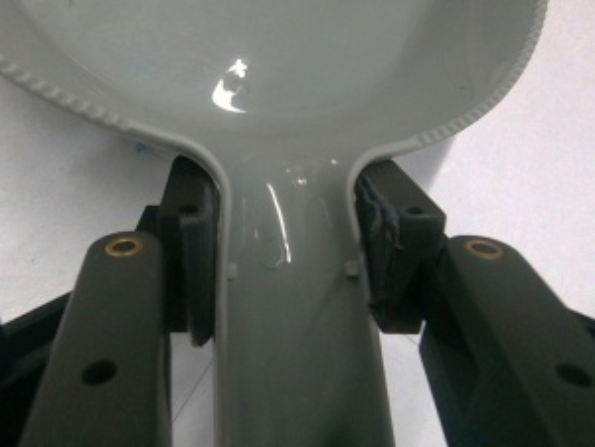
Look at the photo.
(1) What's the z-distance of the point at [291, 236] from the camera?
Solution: about 9.4 centimeters
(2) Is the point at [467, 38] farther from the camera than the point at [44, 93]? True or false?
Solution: true
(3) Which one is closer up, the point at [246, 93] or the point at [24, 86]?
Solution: the point at [24, 86]
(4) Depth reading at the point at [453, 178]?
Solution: about 14.9 centimeters
